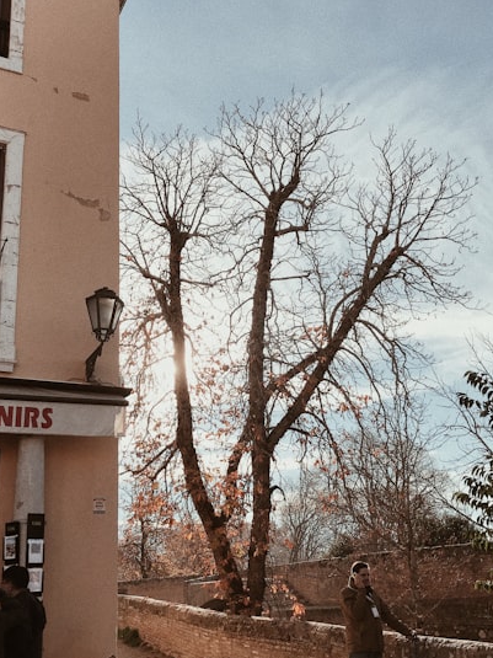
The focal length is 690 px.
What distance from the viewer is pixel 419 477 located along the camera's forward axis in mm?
13604

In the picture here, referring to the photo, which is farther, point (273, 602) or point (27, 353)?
point (273, 602)

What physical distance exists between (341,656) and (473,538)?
235 cm

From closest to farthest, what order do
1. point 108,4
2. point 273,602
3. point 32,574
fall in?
point 32,574
point 108,4
point 273,602

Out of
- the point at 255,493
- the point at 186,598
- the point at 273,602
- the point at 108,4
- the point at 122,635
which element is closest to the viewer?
the point at 108,4

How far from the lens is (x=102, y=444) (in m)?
7.68

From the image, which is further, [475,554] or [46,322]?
[475,554]

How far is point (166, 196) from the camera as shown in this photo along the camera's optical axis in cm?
1370

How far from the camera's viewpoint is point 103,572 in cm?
725

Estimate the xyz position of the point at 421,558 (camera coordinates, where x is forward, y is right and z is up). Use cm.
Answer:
(1927, 490, -646)

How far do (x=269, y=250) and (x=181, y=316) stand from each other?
232cm

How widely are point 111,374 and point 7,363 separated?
3.81 ft

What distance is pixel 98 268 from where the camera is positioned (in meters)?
8.29

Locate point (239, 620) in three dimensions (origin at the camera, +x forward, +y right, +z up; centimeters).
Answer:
(1125, -12, -483)

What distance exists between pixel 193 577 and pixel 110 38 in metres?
22.2

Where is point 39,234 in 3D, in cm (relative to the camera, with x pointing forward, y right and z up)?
(809, -244, 111)

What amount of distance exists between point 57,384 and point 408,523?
26.4 ft

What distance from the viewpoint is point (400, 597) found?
18548 millimetres

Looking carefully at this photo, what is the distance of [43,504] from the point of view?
23.2ft

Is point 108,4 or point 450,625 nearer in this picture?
point 108,4

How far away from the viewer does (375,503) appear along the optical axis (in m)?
13.3

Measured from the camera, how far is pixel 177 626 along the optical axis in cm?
1434

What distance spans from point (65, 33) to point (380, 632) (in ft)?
27.5
